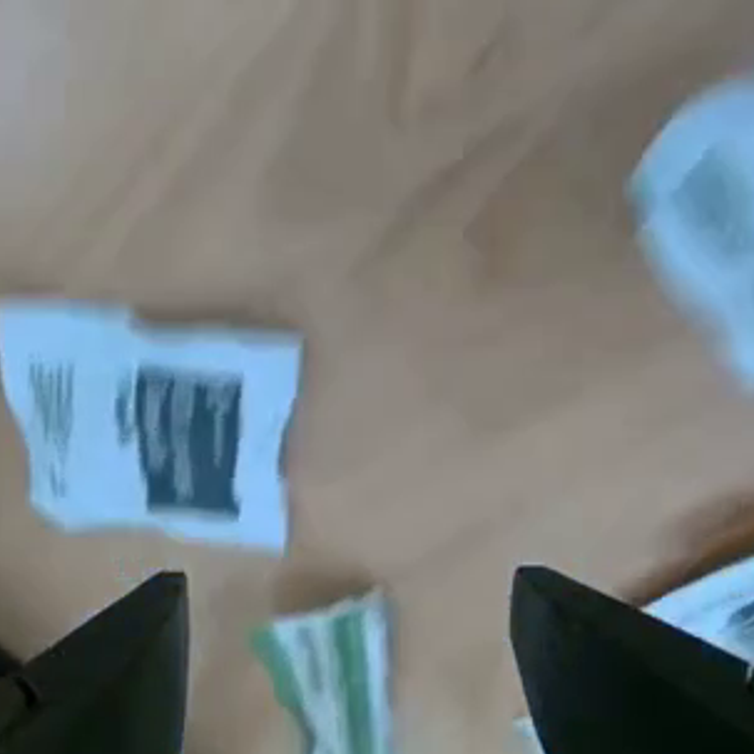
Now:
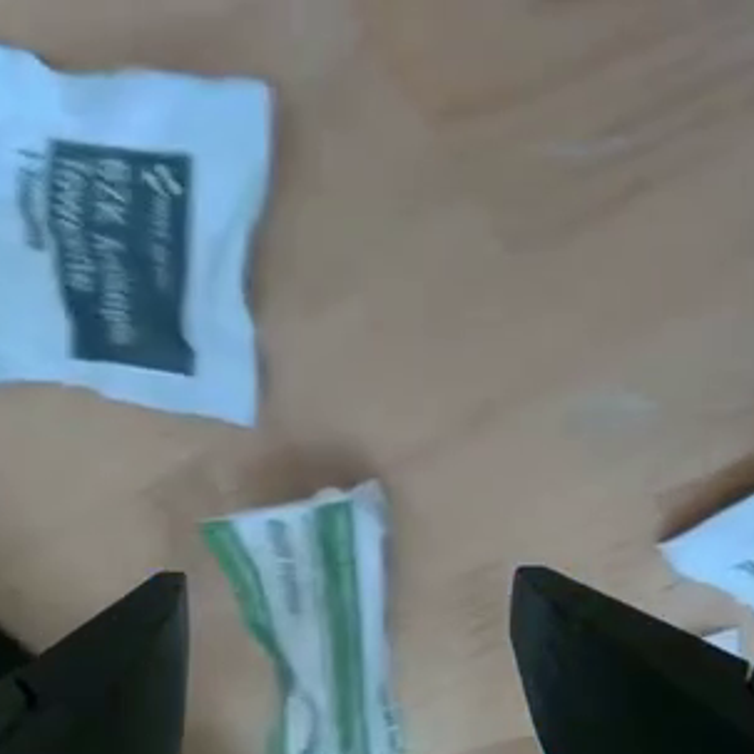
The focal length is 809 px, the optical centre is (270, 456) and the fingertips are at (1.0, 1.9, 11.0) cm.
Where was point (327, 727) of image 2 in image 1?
out of view
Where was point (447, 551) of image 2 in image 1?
[435, 642]
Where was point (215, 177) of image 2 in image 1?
[259, 390]
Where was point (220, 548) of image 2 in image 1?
[260, 646]
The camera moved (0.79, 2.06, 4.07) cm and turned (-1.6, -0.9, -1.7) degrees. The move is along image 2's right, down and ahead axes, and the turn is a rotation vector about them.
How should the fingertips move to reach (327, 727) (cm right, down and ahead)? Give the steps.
Same point in image 1: out of view, so can't triangulate
Depth ≈ 16.0 cm
Right of the camera = (x − centre x) × depth / focal length = (327 − 270) × 16.0 / 809 = 1.1 cm
Down from the camera = (y − centre y) × depth / focal length = (727 − 456) × 16.0 / 809 = 5.4 cm
Offset = (right, down, depth) − fingertips = (1.1, 5.4, 16.0) − (1.0, 1.9, 11.0) = (0.1, 3.5, 5.0) cm
Would closing now pinch that exact spot? no
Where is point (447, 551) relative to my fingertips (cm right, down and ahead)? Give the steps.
Same point in image 1: (435, 642)
Lens distortion: small
Without the rotation = (435, 642) rotated by (1.6, 0.9, 1.7) degrees = (442, 624)
Parallax in y = 624 − 551 = 73 px
Pixels from centre = 624 − 456 = 168 px
Depth = (focal length × move down − pixels from centre × move ahead) / parallax = (809 × 2.06 − 168 × 4.07) / 73 = (1666.54 − 683.76) / 73 = 982.78 / 73 = 13.5 cm
Right of the camera = (x − centre x) × depth / focal length = (447 − 270) × 13.5 / 809 = 3.0 cm
Down from the camera = (y − centre y) × depth / focal length = (551 − 456) × 13.5 / 809 = 1.6 cm
Offset = (right, down, depth) − fingertips = (3.0, 1.6, 13.5) − (1.0, 1.9, 11.0) = (2.0, -0.3, 2.5) cm
Would closing now pinch that exact spot? no
